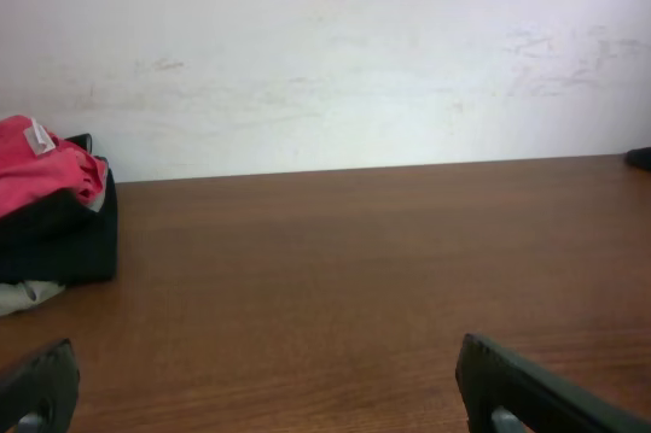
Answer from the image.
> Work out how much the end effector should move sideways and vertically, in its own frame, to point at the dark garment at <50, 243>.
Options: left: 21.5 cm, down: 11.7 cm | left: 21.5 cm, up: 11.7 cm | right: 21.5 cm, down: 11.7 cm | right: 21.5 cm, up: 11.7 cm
left: 21.5 cm, down: 11.7 cm
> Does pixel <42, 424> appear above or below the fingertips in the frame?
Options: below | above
below
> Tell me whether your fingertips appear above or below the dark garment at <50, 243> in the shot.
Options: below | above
below
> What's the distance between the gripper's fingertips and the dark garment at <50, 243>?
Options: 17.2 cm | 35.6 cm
35.6 cm
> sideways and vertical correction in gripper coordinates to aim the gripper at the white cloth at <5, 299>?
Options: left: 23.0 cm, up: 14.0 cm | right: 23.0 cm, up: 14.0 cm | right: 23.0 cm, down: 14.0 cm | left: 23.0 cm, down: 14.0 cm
left: 23.0 cm, down: 14.0 cm
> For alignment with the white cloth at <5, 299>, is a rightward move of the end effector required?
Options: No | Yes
No
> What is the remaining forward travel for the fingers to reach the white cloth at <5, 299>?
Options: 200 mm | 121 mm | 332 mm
200 mm
